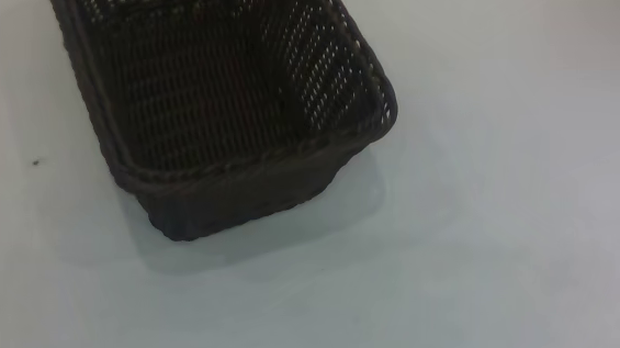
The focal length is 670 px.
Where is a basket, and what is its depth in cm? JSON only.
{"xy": [230, 99], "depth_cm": 55.4}
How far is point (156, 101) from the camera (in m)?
0.55
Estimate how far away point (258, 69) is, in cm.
57.2
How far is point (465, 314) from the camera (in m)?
0.47
